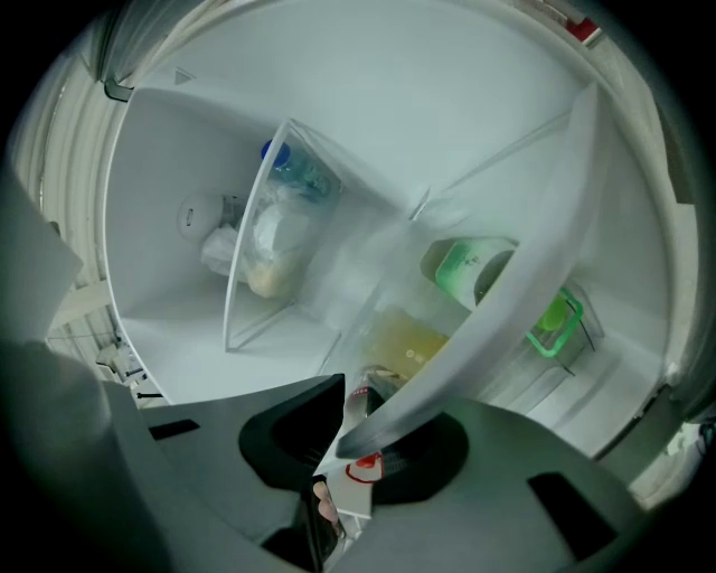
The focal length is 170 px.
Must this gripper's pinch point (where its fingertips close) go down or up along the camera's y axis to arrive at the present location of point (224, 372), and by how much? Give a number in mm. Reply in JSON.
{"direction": "down", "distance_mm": 107}

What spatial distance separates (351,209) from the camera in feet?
1.425

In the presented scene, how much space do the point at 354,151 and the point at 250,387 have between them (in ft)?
1.385

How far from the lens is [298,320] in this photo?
0.492m

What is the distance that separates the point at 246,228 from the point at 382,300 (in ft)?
1.234

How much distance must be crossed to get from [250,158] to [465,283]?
1.664 feet

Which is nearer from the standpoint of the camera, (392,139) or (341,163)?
(392,139)

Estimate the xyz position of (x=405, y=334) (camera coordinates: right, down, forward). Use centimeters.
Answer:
(6.9, 6.7, 23.5)

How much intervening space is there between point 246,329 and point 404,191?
0.445 meters

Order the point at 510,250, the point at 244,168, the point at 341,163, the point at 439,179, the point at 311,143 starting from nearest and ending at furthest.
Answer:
the point at 510,250 → the point at 439,179 → the point at 311,143 → the point at 341,163 → the point at 244,168

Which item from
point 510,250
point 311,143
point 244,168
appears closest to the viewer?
point 510,250

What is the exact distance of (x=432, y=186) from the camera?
18.0 centimetres

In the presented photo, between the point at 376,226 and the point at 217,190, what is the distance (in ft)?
1.308

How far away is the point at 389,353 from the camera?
0.245 m

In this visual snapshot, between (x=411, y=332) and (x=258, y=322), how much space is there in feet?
1.218

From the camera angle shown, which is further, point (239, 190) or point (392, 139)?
point (239, 190)

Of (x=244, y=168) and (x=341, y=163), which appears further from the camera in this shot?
(x=244, y=168)

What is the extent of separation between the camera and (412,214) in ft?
1.153

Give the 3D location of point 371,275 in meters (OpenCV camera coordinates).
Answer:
(0.040, -0.033, 0.469)

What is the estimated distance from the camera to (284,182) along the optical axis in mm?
241

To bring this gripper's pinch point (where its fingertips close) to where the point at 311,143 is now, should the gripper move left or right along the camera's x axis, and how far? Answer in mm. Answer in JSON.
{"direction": "left", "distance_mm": 61}

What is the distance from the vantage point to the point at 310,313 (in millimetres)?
545

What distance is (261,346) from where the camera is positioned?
348mm

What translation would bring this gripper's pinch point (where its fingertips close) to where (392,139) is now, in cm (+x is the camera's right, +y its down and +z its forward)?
(4.0, -19.6, 2.4)

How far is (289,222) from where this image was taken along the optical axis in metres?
0.292

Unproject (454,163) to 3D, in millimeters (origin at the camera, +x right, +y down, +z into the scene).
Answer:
(87, -111, 119)

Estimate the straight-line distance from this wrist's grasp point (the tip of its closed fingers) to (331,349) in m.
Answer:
0.373
